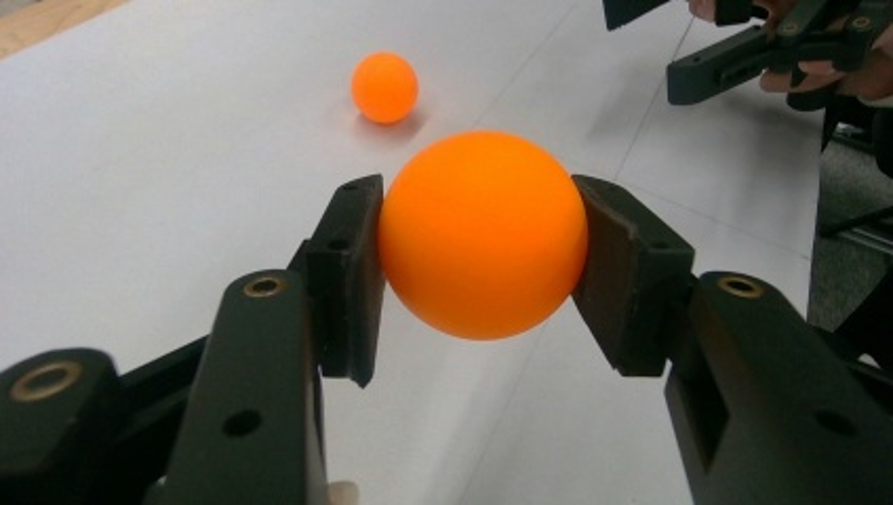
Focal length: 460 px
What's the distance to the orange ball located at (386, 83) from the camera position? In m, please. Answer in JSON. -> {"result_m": 0.258}
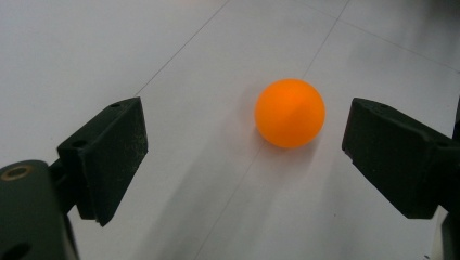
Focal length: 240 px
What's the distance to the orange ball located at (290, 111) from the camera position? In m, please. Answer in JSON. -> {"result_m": 0.123}
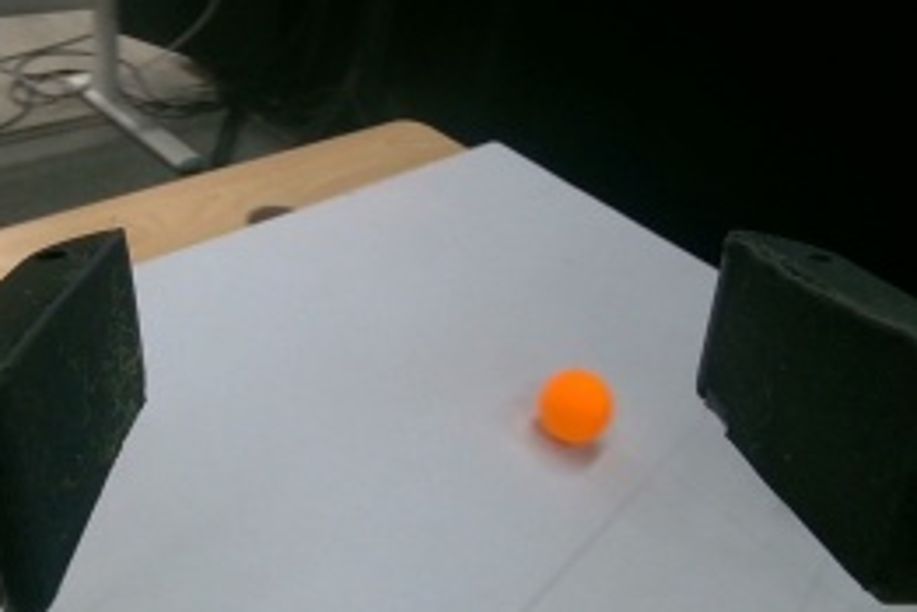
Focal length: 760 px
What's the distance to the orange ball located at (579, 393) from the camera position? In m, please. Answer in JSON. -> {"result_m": 0.403}
